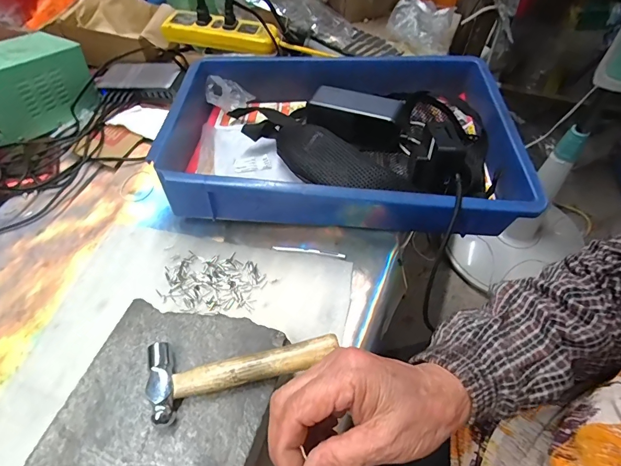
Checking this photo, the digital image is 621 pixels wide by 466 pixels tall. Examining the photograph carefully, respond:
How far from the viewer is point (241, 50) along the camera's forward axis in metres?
0.595

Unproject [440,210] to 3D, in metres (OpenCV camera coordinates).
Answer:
(0.138, -0.023, 0.404)

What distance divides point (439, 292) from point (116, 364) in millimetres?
863

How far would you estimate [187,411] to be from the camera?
299 millimetres

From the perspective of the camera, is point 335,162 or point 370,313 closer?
point 370,313

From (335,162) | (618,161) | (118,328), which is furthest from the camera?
(618,161)

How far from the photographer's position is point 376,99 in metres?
0.534

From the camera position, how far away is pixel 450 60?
0.557 m

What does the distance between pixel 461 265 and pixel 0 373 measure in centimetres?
97.9

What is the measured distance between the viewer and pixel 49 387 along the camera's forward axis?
0.366 meters

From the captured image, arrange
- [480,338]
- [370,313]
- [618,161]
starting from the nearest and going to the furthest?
[480,338] → [370,313] → [618,161]

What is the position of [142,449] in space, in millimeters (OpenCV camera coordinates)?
(-124, 161, 285)

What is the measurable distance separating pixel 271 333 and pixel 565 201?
3.943 feet

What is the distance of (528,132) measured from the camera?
4.431ft

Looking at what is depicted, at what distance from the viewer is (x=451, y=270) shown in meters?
1.048

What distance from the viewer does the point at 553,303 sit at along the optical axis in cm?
30.1

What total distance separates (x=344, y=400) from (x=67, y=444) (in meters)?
0.223

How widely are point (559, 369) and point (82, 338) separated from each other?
1.402ft

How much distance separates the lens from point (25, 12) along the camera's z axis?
68.2 centimetres

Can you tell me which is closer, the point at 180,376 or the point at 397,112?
the point at 180,376

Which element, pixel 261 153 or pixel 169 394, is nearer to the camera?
pixel 169 394

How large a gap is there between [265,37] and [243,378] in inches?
19.65

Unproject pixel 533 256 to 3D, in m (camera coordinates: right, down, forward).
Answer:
(0.591, 0.062, 1.014)
